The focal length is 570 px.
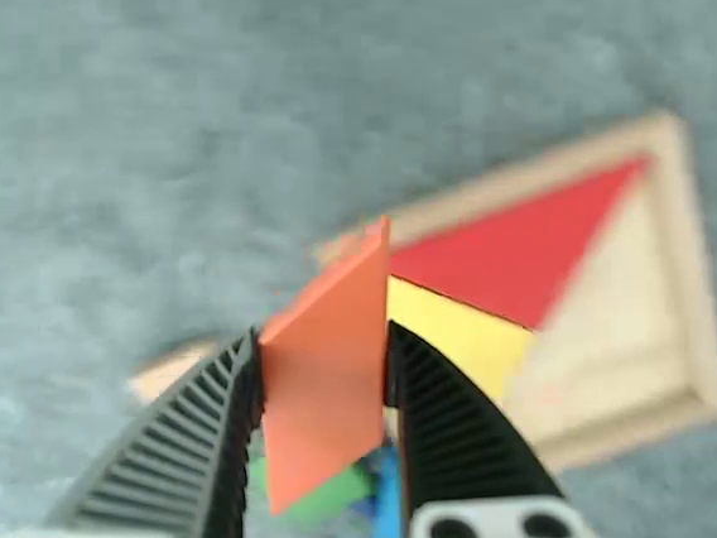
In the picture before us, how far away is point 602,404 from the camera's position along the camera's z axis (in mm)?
222

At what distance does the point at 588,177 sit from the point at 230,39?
0.122 metres

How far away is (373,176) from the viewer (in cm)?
19.2

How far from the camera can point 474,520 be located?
7.5 cm

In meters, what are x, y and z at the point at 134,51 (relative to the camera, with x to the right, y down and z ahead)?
(-0.069, -0.067, 0.176)

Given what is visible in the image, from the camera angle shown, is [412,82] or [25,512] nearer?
[412,82]

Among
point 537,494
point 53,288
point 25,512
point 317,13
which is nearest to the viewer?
point 537,494

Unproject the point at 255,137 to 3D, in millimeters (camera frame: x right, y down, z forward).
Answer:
(-34, -43, 186)

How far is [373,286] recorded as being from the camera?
0.113 metres

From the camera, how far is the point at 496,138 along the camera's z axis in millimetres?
191

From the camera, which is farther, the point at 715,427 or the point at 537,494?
the point at 715,427

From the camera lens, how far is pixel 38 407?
0.211 metres

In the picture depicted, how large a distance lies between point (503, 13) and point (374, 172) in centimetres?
6.2

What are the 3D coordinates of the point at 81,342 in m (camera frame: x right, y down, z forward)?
(-0.100, 0.027, 0.204)

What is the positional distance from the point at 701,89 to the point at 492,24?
7.2 centimetres

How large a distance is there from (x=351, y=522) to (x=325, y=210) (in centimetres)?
13.2

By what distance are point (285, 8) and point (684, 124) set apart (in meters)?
0.135

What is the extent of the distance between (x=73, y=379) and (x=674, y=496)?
24.4 cm

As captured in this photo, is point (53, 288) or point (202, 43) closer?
point (202, 43)

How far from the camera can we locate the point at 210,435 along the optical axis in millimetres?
92

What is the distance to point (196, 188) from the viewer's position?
0.622 feet

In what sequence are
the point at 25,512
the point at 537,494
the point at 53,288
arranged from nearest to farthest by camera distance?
the point at 537,494
the point at 53,288
the point at 25,512

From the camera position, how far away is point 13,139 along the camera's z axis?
0.182m
